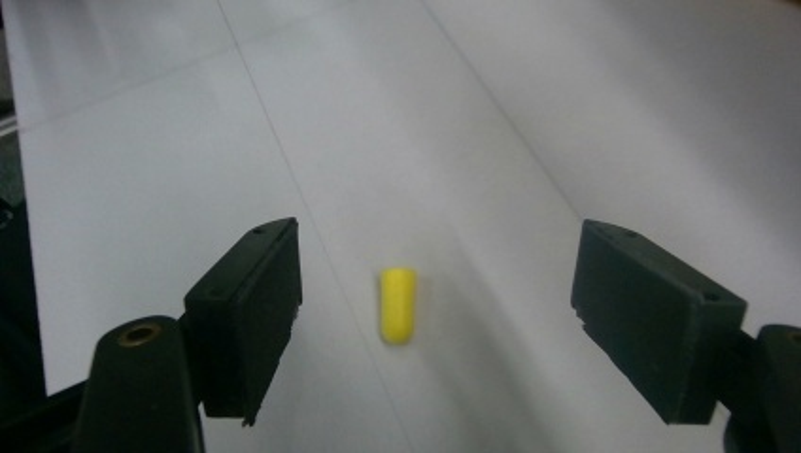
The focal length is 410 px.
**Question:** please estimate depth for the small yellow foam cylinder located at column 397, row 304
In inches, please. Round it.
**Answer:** Around 5 inches.

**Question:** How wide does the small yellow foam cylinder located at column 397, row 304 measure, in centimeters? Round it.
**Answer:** Around 1 centimeter.

